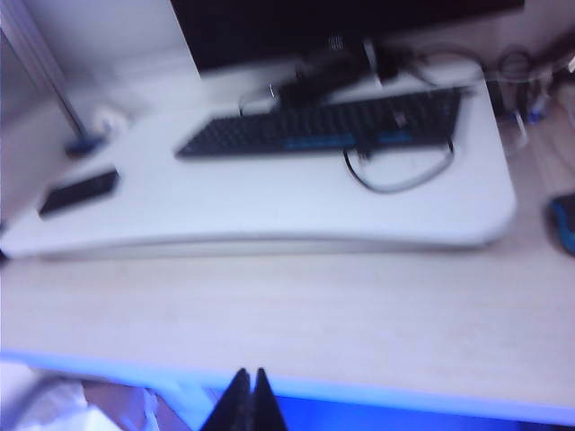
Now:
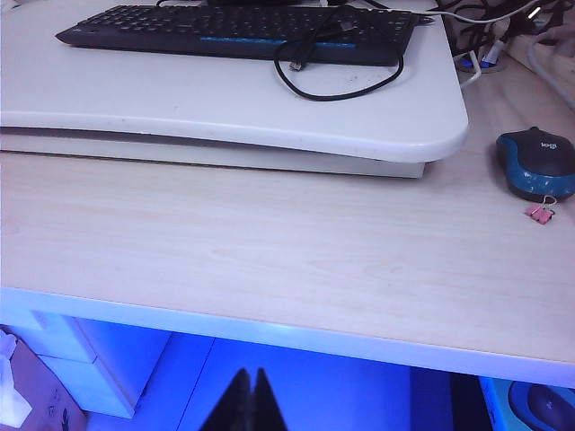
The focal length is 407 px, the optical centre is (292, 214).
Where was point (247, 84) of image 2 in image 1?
[327, 184]
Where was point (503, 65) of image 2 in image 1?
[553, 116]
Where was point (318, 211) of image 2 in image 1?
[399, 286]
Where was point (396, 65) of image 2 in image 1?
[448, 150]
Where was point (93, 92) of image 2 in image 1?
[213, 206]
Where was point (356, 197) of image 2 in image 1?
[429, 271]
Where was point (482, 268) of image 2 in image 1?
[544, 329]
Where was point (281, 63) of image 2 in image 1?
[351, 158]
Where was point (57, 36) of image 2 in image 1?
[174, 153]
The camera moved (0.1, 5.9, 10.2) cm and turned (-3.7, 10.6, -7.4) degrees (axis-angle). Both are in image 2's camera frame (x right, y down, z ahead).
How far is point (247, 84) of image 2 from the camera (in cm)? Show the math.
Match in image 1: (327, 184)
Lens distortion: small
Without the rotation = (327, 184) rotated by (3.7, -10.6, 7.4) degrees = (257, 157)
Shift in y = 157 − 84 = 73 px
Pixels from centre = 157 − 214 = -57 px
Depth = (focal length × move down − pixels from centre × move ahead) / shift = (407 × 5.9 − (-57) × 10.2) / 73 = (2401.3 − (-581.4)) / 73 = 2982.7 / 73 = 40.9 cm
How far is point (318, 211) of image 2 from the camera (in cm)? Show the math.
Match in image 1: (399, 286)
Lens distortion: small
Without the rotation = (399, 286) rotated by (3.7, -10.6, 7.4) degrees = (313, 265)
Shift in y = 265 − 211 = 54 px
Pixels from centre = 265 − 214 = 51 px
Depth = (focal length × move down − pixels from centre × move ahead) / shift = (407 × 5.9 − 51 × 10.2) / 54 = (2401.3 − 520.2) / 54 = 1881.1 / 54 = 34.8 cm
